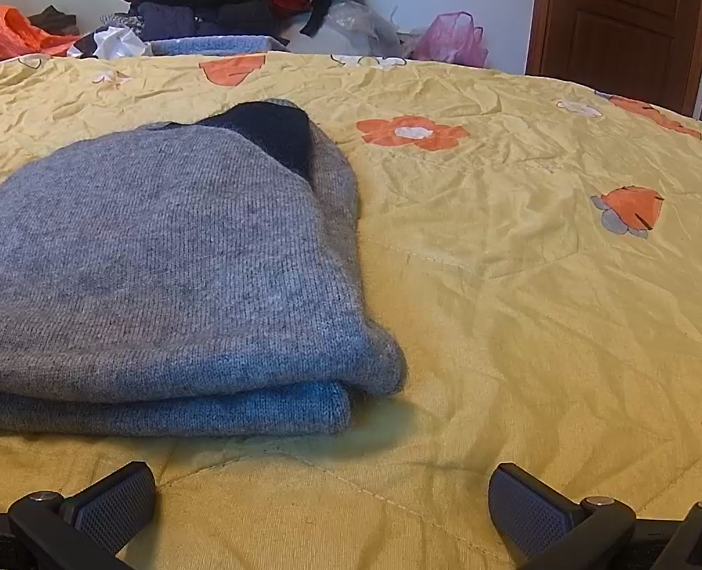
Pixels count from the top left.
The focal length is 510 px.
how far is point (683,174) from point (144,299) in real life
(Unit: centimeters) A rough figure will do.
roughly 48 centimeters
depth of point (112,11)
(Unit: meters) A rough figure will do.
roughly 2.26 meters
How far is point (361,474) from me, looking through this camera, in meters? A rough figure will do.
roughly 0.15 meters
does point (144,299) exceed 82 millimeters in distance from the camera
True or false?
true
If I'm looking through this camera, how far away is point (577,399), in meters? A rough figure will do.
roughly 0.17 meters
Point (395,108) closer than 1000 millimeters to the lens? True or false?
true
